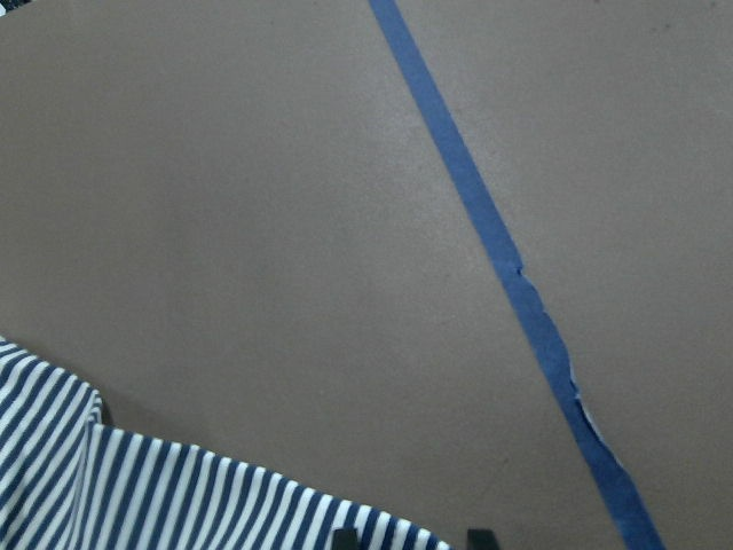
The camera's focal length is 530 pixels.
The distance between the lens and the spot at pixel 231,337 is 0.19 m.
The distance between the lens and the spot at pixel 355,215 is 0.20 m.
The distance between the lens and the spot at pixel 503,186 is 0.19 m.
